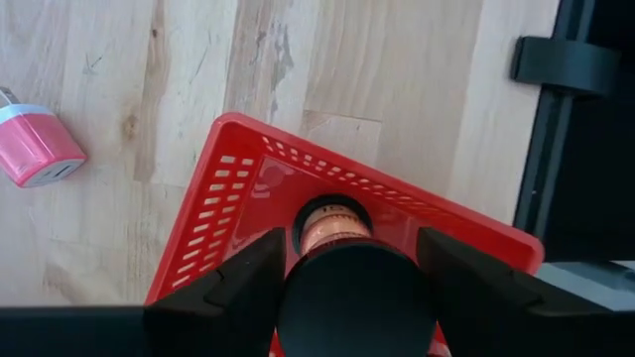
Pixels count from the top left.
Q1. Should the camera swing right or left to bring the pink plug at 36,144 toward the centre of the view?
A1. left

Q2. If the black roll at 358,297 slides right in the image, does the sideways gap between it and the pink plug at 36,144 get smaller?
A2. no

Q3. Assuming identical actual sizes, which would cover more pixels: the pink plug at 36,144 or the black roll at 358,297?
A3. the black roll

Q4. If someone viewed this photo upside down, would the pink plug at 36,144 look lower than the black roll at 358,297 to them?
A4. yes

